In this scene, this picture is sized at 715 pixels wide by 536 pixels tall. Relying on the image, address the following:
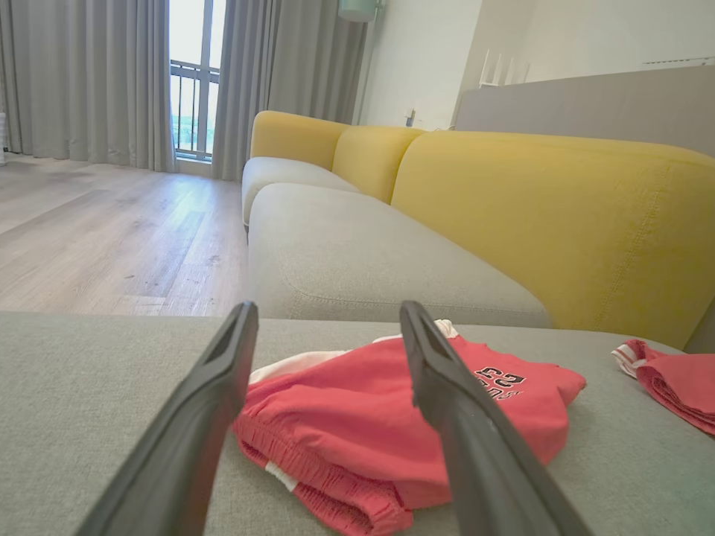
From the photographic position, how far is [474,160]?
3.795 feet

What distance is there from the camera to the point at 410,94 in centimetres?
235.2

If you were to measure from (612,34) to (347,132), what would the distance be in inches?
60.07

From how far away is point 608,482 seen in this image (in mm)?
255

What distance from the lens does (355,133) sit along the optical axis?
233.6cm

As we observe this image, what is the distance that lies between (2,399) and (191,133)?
3689 millimetres

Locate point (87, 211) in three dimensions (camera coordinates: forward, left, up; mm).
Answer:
(1768, 1397, 295)

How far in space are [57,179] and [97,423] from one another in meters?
2.821

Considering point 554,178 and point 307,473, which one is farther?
point 554,178

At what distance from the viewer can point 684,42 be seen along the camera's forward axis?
3.859 ft

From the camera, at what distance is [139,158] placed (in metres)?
3.143

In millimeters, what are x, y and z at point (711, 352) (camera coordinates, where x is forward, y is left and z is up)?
(793, -749, -179)

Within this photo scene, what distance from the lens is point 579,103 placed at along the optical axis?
3.953 feet

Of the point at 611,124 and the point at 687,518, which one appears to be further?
the point at 611,124

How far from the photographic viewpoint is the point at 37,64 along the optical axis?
2676 mm

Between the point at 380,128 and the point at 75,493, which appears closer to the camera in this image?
the point at 75,493

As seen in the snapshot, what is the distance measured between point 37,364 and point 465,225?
3.502ft

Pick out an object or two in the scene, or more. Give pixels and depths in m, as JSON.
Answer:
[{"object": "garment", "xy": [355, 425], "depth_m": 0.199}]
